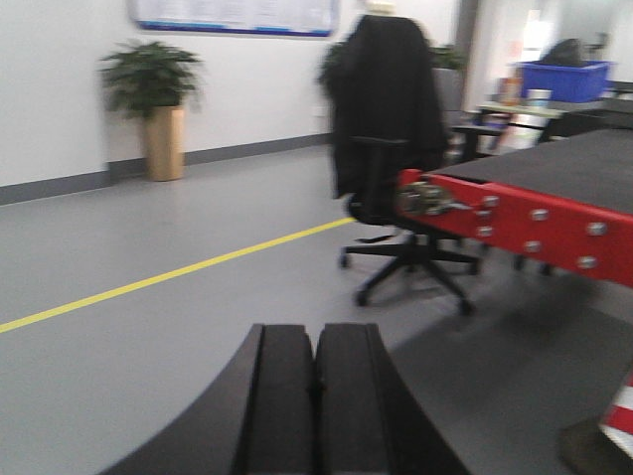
**Question:** Seen from the camera, which is farther off, point [136, 223] or point [275, 366]? Answer in a sentence.
**Answer:** Of point [136, 223] and point [275, 366], the one sitting further away is point [136, 223].

**Question:** How far away from the viewer does point [138, 32] sit, in m? Answer in a sentence.
**Answer:** The estimated depth of point [138, 32] from the camera is 3.10 m.

**Question:** In this image, is point [75, 275] over 4.7 m away from the camera? Yes or no?
**Answer:** no

**Question:** does point [51, 44] sit further than 2 m away from the lens
Yes or no?
**Answer:** yes

**Question:** Estimate the camera's range to point [601, 352]. (Unit: m) Tell me briefly.
**Answer:** The distance between the lens and point [601, 352] is 1.79 m.

**Question:** Tell me the distance from the camera to point [345, 310]. (Unit: m) Tell me briefly.
**Answer:** Point [345, 310] is at a depth of 1.95 m.

